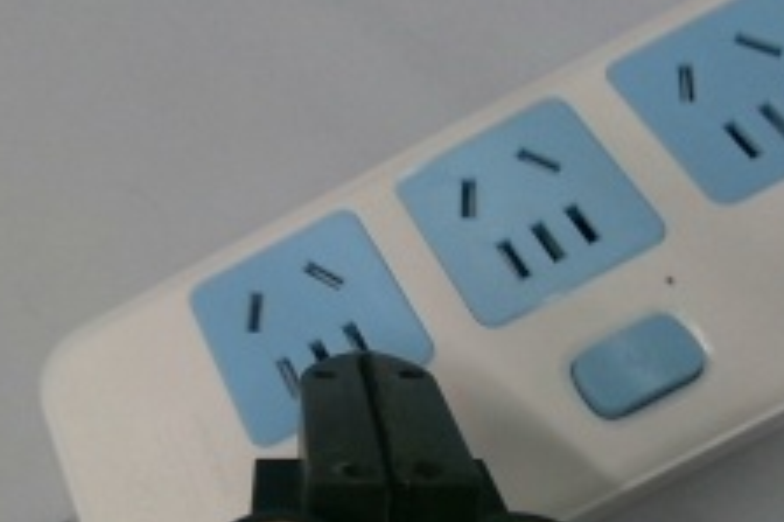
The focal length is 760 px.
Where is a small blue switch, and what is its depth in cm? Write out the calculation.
Pixel: (645, 359)
Endpoints: (581, 394), (694, 338)
Size in the image = √((694 - 581)² + (394 - 338)²) = 126 px
Physical size ≈ 1.9 cm
Distance from the camera = focal length × physical size / size in the image = 760 × 1.9 / 126 = 11.5 cm
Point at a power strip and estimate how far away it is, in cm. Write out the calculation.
Pixel: (673, 243)
Endpoints: (449, 131), (636, 488)
Size in the image = √((636 - 449)² + (488 - 131)²) = 403 px
Physical size ≈ 6.9 cm
Distance from the camera = focal length × physical size / size in the image = 760 × 6.9 / 403 = 13.0 cm
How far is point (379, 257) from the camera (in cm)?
13.2
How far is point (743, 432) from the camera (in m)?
0.111
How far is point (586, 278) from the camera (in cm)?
12.2
